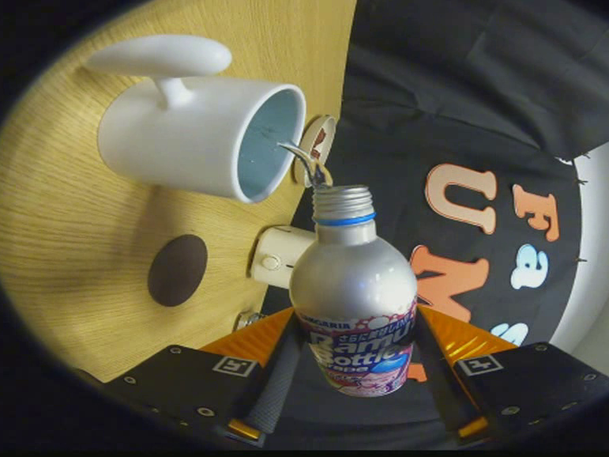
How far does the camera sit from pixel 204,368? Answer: 2.9 inches
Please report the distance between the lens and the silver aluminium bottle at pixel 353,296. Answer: 4.0 inches
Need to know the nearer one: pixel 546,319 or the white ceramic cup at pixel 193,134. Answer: the white ceramic cup at pixel 193,134
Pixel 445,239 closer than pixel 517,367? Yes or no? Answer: no
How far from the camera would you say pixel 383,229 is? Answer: 28.9 inches
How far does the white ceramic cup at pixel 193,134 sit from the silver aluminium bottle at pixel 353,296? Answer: 3.8 inches
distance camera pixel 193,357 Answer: 3.2 inches
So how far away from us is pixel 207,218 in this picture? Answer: 10.6 inches
